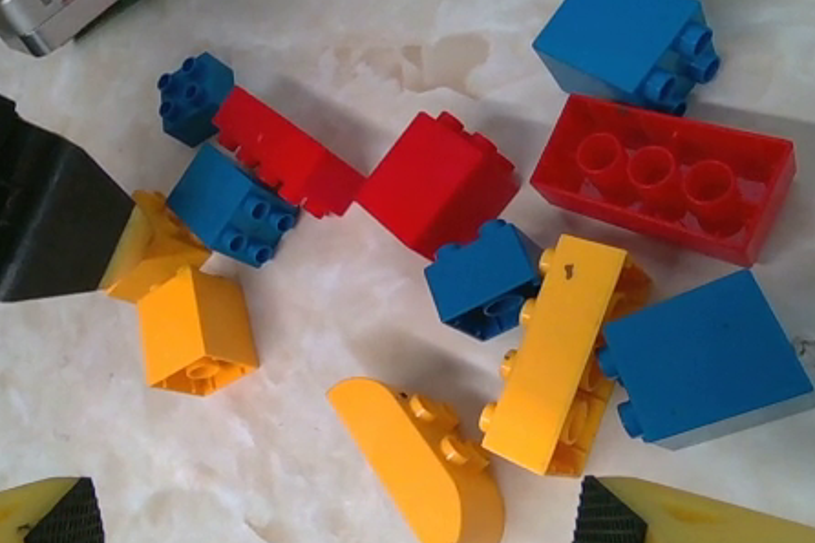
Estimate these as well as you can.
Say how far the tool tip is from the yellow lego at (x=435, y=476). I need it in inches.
About 4.6 inches.
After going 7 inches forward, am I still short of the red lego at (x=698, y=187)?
Nope.
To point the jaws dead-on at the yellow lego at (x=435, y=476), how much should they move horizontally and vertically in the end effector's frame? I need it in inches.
Right 1.1 inches / down 2.9 inches.
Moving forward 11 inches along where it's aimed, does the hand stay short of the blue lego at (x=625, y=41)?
Nope.
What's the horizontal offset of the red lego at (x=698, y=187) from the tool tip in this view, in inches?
Right 3.9 inches.
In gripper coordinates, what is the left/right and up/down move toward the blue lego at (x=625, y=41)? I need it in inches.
Right 3.3 inches / up 1.3 inches.
